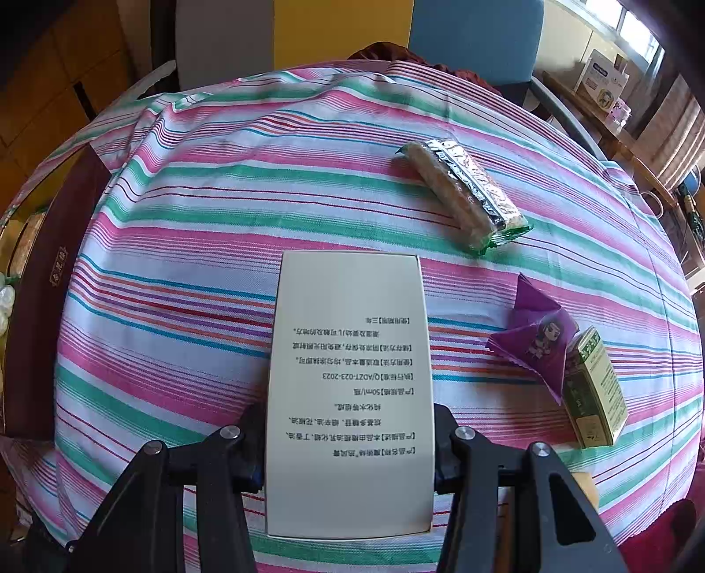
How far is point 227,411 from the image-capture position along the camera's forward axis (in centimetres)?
11.6

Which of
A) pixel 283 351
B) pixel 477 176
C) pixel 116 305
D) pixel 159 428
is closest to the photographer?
pixel 283 351

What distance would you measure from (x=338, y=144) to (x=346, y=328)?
0.18 m

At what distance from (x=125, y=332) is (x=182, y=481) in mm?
113

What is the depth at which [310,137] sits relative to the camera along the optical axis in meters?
0.20

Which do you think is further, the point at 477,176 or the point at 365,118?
the point at 365,118

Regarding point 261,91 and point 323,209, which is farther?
point 261,91

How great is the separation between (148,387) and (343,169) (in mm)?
192

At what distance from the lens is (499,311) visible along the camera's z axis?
0.14 m

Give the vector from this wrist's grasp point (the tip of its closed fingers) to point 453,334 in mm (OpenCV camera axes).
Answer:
(57, -22, 9)

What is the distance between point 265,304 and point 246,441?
0.258ft

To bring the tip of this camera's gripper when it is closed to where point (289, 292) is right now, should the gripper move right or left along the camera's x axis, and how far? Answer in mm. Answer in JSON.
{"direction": "left", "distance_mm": 20}

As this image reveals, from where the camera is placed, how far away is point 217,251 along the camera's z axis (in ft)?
0.49

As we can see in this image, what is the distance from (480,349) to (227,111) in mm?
322

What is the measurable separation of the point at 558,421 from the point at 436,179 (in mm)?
182

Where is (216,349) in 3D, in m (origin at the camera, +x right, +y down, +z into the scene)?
(-0.068, 0.022, 0.128)

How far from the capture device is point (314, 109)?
0.20m

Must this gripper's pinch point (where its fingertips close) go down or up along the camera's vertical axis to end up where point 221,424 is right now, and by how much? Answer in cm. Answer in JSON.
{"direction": "down", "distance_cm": 2.0}

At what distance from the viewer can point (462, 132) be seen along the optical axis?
0.705 feet

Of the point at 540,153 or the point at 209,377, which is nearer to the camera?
the point at 209,377

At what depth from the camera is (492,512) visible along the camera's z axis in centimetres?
4.4

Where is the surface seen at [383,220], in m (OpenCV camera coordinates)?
(0.023, -0.055, 0.164)

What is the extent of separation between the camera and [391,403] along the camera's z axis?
0.08 metres

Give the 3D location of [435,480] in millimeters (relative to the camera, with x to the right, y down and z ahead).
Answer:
(27, 52, 67)

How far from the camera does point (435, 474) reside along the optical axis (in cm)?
6.7

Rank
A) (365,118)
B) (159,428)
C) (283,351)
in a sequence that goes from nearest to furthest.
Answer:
(283,351), (159,428), (365,118)

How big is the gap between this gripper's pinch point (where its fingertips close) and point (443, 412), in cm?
5.2
